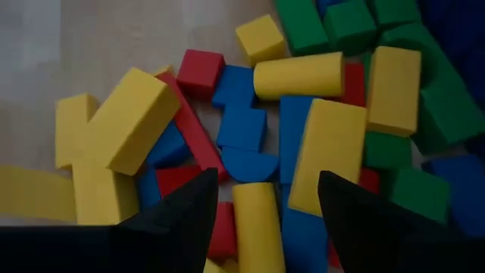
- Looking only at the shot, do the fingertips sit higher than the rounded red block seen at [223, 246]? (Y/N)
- Y
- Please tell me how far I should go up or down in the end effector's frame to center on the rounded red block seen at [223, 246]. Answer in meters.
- Down 0.056m
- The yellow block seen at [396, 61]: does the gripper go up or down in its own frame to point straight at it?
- Up
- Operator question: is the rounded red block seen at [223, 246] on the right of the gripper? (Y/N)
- N
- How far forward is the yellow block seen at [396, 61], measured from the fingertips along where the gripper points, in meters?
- 0.080m
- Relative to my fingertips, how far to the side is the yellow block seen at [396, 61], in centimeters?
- Right 9.4cm
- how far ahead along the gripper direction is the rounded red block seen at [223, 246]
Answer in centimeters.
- 1.8cm
